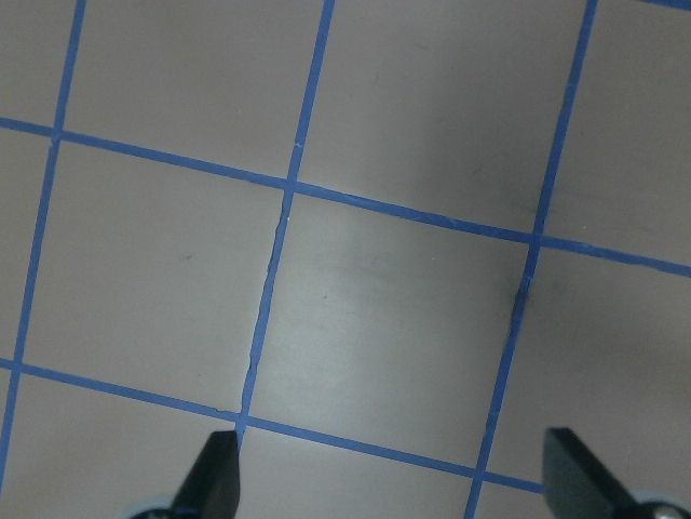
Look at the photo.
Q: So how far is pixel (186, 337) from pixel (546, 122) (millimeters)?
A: Close to 407 millimeters.
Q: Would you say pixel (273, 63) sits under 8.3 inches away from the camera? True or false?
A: False.
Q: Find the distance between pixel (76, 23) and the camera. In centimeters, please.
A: Somewhere near 48.5 centimeters.
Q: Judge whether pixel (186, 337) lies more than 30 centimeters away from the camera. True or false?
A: True.
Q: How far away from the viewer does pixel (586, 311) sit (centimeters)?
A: Roughly 48.0 centimeters from the viewpoint.
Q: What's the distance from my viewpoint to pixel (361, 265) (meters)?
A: Close to 0.487 meters.
